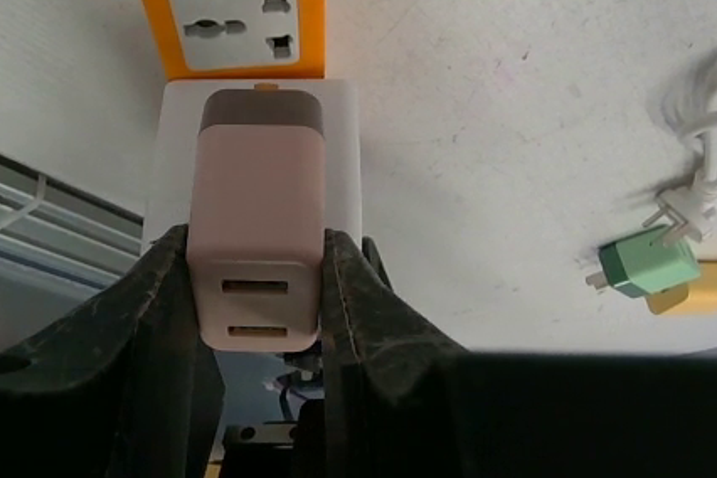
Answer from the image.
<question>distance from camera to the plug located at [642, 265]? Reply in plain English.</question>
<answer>The plug located at [642, 265] sits about 394 mm away.</answer>
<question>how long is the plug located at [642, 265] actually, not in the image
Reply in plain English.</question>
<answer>It measures roughly 63 mm.</answer>
